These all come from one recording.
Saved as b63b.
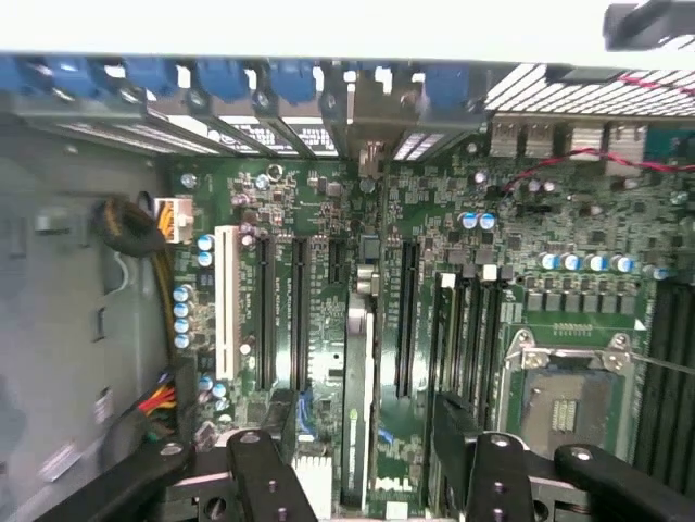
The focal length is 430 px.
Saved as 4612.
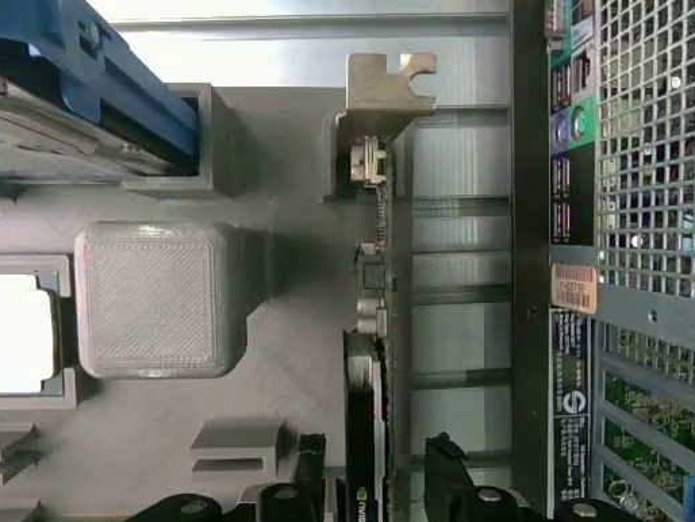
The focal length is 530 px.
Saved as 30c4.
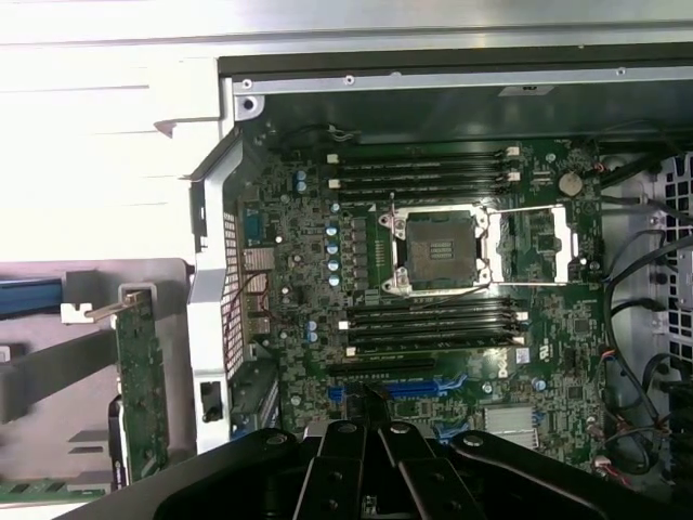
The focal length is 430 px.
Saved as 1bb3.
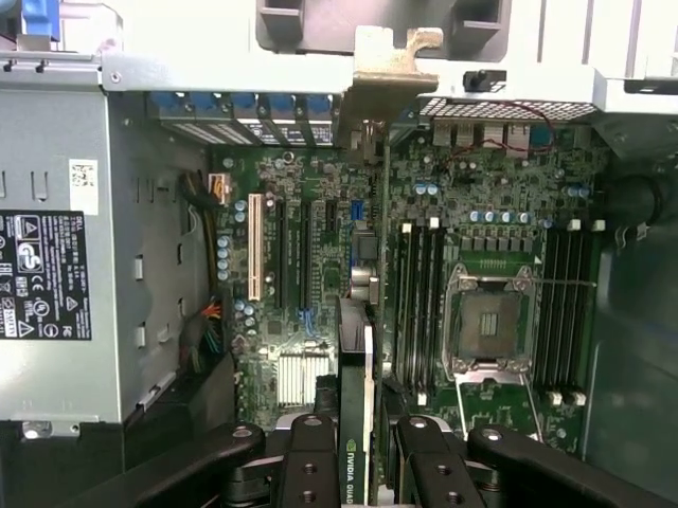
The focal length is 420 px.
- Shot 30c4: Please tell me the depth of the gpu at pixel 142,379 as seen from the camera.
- 318 mm
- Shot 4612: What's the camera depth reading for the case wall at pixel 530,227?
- 224 mm
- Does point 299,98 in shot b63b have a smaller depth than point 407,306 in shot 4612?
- yes
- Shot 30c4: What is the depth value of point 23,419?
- 369 mm
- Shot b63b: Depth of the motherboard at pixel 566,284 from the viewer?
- 239 mm
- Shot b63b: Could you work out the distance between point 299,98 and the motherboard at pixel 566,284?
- 190 mm
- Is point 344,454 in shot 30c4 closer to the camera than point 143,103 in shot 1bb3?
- yes
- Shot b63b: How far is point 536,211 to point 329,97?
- 149 mm
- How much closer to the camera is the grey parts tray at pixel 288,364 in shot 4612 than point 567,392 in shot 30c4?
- 130 mm
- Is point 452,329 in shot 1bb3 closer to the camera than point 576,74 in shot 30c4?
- no
